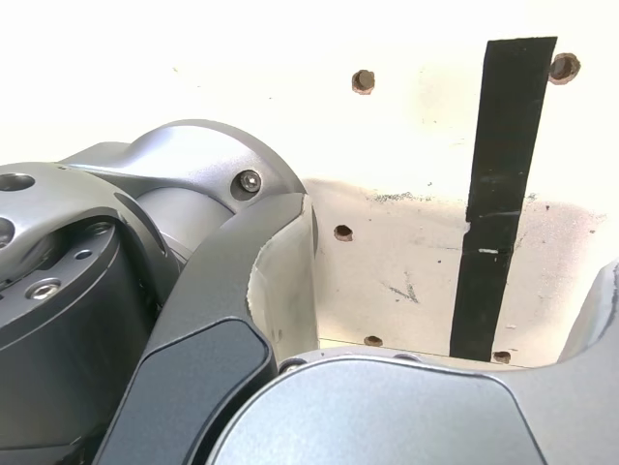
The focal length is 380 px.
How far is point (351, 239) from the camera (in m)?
0.176
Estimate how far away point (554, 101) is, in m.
0.125
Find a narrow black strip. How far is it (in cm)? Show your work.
Location: (503, 194)
Edge pixels: (469, 189), (523, 200)
Size in the image = sqrt((523 - 469)^2 + (200 - 189)^2) = 55 px
True size ≈ 2.0 cm
Distance = focal length * true size / size in the image = 380 * 2.0 / 55 = 13.8 cm
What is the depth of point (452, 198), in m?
0.152
